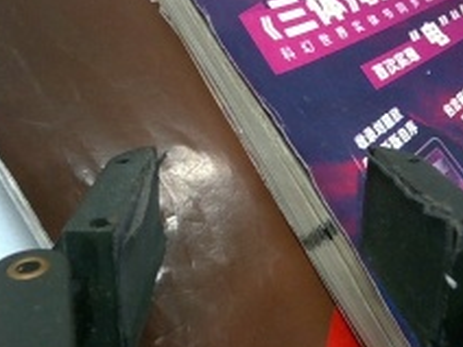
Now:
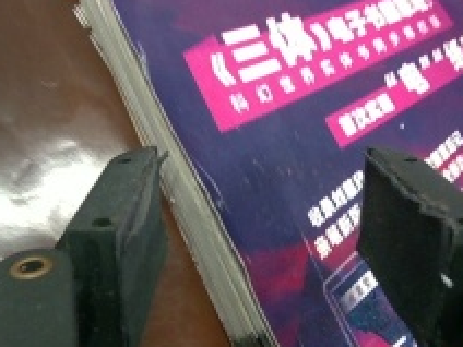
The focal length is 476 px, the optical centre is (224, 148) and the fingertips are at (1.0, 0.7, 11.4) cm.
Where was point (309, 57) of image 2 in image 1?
[341, 18]
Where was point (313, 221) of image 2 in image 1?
[359, 145]
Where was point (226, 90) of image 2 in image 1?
[275, 43]
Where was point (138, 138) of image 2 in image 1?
[206, 86]
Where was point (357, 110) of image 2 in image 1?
[387, 59]
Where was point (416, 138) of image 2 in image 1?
[441, 82]
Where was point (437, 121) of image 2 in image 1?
[460, 67]
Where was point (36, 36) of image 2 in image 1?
[116, 9]
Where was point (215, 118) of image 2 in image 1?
[269, 64]
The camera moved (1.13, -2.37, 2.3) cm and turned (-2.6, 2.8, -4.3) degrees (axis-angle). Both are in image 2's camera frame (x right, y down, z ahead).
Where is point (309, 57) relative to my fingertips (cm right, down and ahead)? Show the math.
Same point in image 1: (341, 18)
Lens distortion: small
Without the rotation = (341, 18) rotated by (2.6, -2.8, 4.3) degrees = (328, 4)
Shift in y = 4 - 57 = -53 px
Pixels from centre = 4 - 148 = -144 px
Depth = (focal length * move down - pixels from centre * move ahead) / shift = (476 * (-2.37) - (-144) * 2.3) / (-53) = (-1128.12 - (-331.2)) / (-53) = -796.92 / (-53) = 15.0 cm
Right of the camera = (x - centre x) * depth / focal length = (309 - 224) * 15.0 / 476 = 2.7 cm
Down from the camera = (y - centre y) * depth / focal length = (57 - 148) * 15.0 / 476 = -2.9 cm
Offset = (right, down, depth) - fingertips = (2.7, -2.9, 15.0) - (1.0, 0.7, 11.4) = (1.7, -3.6, 3.6) cm
Between the fingers? no
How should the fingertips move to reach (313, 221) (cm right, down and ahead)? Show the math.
Same point in image 1: (359, 145)
Lens distortion: small
Without the rotation = (359, 145) rotated by (2.6, -2.8, 4.3) degrees = (335, 133)
Shift in y = 133 - 221 = -88 px
Pixels from centre = 133 - 148 = -15 px
Depth = (focal length * move down - pixels from centre * move ahead) / shift = (476 * (-2.37) - (-15) * 2.3) / (-88) = (-1128.12 - (-34.5)) / (-88) = -1093.62 / (-88) = 12.4 cm
Right of the camera = (x - centre x) * depth / focal length = (313 - 224) * 12.4 / 476 = 2.3 cm
Down from the camera = (y - centre y) * depth / focal length = (221 - 148) * 12.4 / 476 = 1.9 cm
Offset = (right, down, depth) - fingertips = (2.3, 1.9, 12.4) - (1.0, 0.7, 11.4) = (1.3, 1.2, 1.0) cm
Between the fingers? maybe
